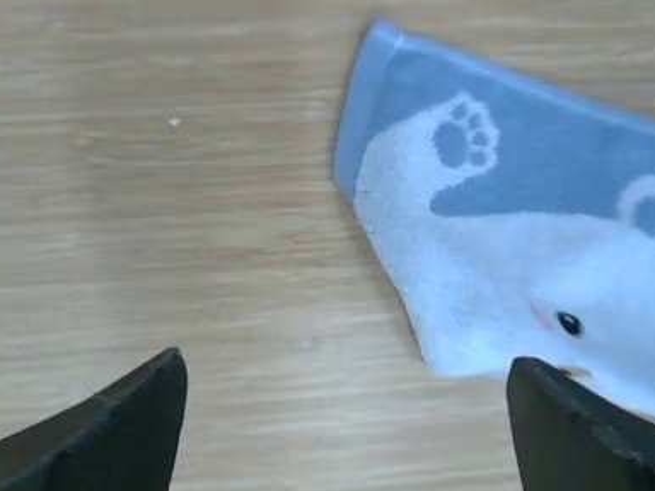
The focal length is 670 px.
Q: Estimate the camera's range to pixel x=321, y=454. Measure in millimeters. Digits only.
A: 328
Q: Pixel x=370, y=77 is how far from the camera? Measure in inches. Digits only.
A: 12.2
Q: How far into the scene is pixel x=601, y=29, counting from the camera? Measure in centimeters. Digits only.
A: 31.6
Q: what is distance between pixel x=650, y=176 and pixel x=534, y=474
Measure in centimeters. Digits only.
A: 23.9
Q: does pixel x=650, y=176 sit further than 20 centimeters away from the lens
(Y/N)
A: Y
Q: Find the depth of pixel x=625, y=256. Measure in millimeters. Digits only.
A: 320
